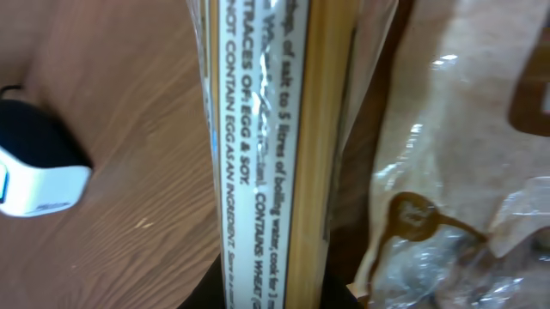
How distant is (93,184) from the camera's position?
0.315 meters

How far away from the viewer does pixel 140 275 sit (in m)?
0.308

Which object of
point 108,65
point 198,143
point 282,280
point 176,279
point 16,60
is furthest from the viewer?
point 16,60

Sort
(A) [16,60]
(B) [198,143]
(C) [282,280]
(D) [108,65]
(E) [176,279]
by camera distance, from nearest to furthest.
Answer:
(C) [282,280]
(B) [198,143]
(D) [108,65]
(E) [176,279]
(A) [16,60]

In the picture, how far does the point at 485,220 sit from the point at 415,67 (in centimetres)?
7.8

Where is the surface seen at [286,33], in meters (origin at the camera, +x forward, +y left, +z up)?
(0.044, -0.002, 0.019)

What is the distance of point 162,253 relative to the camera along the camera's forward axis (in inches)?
10.90

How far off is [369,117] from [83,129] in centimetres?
29.6

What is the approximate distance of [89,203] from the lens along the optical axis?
0.330m

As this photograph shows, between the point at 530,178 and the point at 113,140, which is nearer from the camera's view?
the point at 530,178

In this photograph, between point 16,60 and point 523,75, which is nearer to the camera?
point 523,75

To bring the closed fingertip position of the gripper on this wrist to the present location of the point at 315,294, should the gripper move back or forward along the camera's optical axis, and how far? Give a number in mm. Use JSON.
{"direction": "back", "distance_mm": 38}

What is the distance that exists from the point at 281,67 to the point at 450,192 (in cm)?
12.4

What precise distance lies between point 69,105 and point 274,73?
0.343 m

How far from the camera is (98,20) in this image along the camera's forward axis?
24.6cm

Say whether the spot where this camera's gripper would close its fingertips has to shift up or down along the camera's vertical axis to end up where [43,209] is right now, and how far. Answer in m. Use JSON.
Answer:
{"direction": "down", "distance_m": 0.029}

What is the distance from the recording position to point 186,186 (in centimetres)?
23.6

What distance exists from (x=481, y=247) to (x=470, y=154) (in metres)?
0.045

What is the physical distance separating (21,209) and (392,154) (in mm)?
361

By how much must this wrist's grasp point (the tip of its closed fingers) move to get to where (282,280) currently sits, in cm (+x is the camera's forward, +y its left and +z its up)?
(-3.8, -0.2, 0.9)

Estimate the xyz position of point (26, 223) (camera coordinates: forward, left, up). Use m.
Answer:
(0.453, 0.404, -0.116)

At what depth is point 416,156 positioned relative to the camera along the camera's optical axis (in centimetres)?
13.7

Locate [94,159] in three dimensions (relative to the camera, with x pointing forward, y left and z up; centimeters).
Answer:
(30.3, 19.5, -0.7)

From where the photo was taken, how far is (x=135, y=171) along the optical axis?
269 mm

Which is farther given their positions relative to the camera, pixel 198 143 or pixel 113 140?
pixel 113 140

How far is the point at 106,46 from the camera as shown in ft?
0.816

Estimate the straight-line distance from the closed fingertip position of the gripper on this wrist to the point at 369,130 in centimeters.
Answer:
9.2
